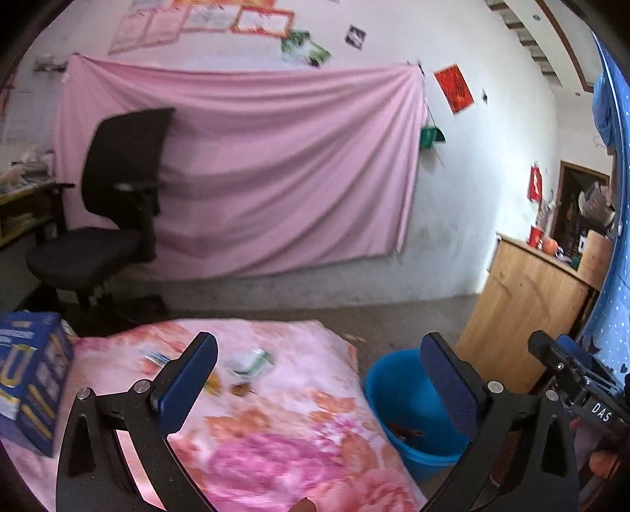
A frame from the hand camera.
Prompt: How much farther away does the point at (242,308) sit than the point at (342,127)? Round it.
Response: 25 centimetres

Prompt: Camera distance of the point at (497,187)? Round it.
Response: 154 centimetres

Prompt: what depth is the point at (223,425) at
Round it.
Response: 20 centimetres

